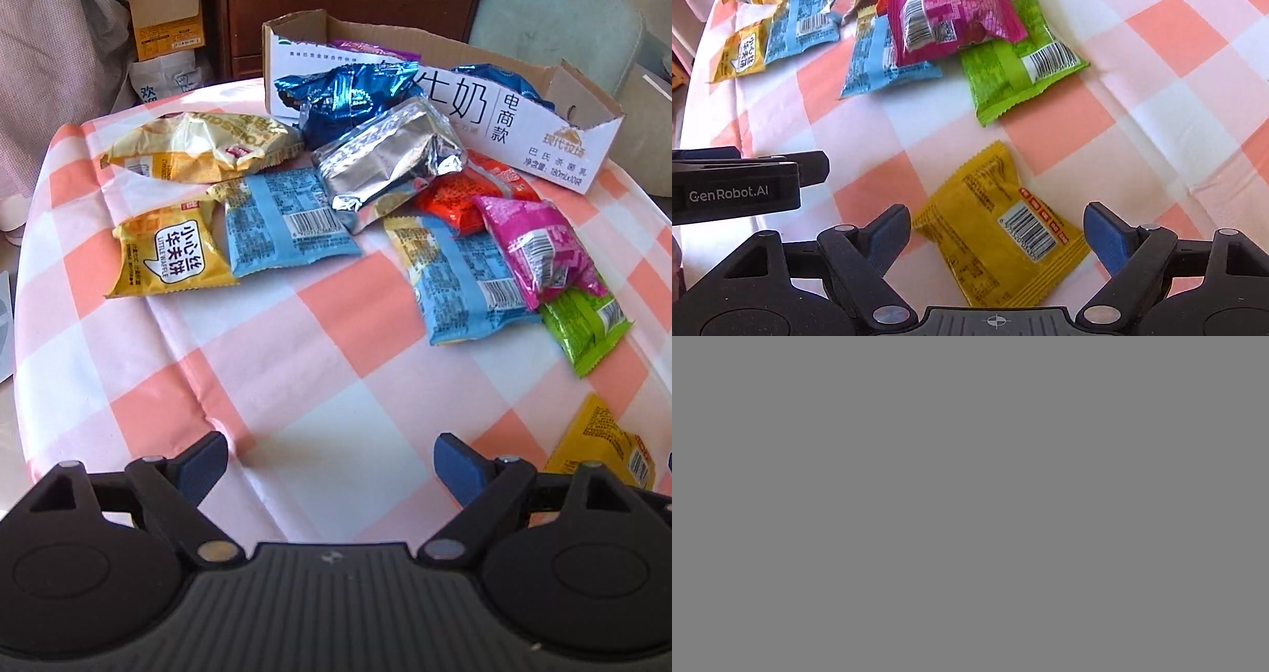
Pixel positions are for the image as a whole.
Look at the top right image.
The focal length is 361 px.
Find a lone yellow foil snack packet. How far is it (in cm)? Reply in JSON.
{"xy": [1002, 234], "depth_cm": 16.9}
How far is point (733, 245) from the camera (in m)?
0.190
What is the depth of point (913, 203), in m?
0.191
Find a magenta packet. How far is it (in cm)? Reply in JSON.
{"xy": [949, 12], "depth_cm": 19.1}
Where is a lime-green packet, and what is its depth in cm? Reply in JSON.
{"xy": [1022, 64], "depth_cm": 20.3}
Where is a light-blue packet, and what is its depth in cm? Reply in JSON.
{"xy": [882, 64], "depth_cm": 21.1}
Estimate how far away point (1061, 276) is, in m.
0.160
